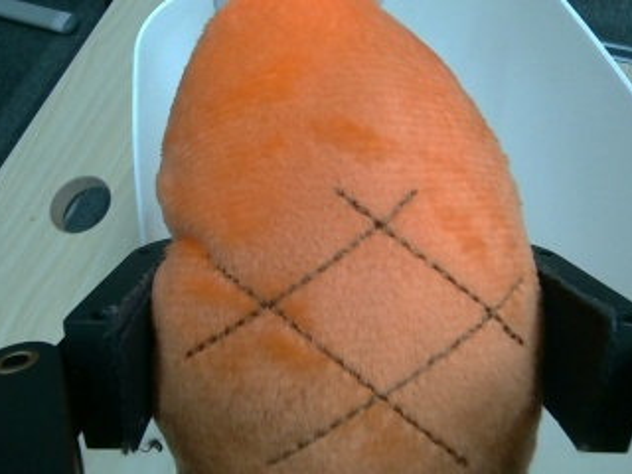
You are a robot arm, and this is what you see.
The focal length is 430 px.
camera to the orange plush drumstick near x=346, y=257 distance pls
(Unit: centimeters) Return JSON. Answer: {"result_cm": 6.2}
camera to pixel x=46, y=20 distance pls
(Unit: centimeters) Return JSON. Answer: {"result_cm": 130.3}
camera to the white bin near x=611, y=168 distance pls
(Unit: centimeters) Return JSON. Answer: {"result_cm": 18.4}
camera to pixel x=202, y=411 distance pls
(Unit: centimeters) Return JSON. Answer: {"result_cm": 6.6}
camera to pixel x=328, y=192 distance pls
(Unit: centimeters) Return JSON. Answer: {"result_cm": 6.3}
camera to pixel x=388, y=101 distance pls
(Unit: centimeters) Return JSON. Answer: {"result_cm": 6.5}
